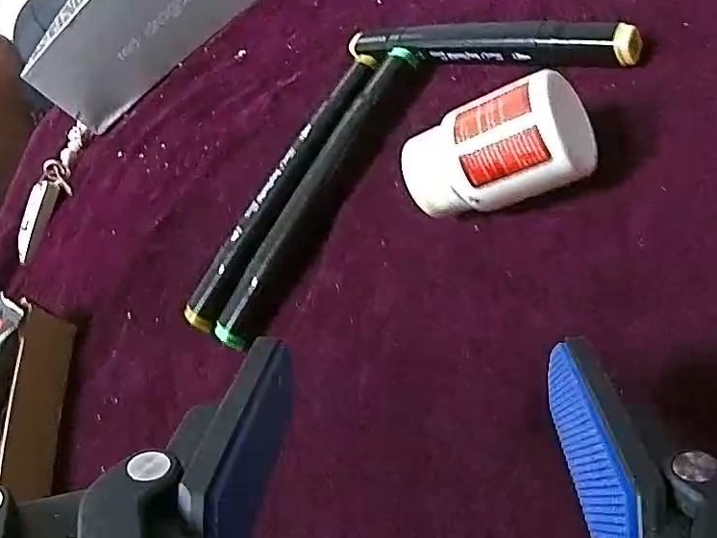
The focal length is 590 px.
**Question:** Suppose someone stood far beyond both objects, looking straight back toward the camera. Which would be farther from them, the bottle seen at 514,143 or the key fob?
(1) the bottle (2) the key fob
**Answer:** (1)

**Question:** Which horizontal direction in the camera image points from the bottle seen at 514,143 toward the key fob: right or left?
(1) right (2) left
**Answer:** (2)

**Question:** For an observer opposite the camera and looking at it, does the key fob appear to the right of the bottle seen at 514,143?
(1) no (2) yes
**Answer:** (2)

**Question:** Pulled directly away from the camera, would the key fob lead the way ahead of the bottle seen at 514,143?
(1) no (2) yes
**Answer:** (2)

